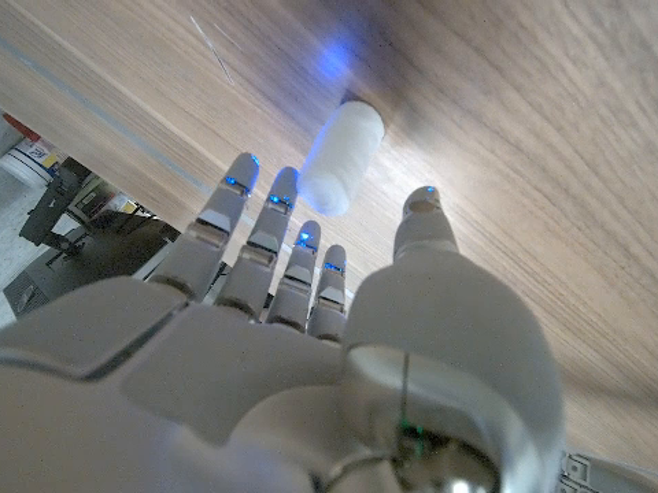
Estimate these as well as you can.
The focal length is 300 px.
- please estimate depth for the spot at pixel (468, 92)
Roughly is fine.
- Roughly 14 cm.
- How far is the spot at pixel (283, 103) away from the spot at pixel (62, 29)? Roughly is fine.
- It comes to 21 cm.
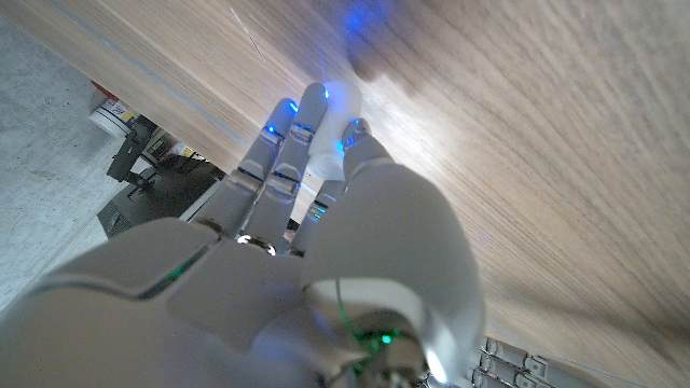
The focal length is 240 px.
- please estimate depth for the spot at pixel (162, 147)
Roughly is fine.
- Roughly 98 cm.
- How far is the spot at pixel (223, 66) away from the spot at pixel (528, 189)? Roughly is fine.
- It comes to 28 cm.
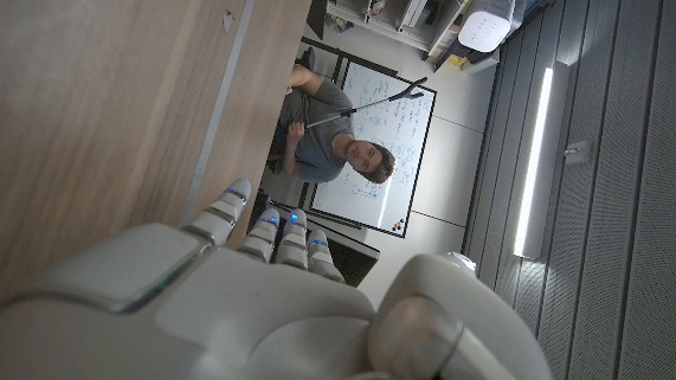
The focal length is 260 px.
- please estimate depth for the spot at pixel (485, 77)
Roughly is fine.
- Roughly 244 cm.
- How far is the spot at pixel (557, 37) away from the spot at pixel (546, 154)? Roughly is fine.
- It comes to 87 cm.
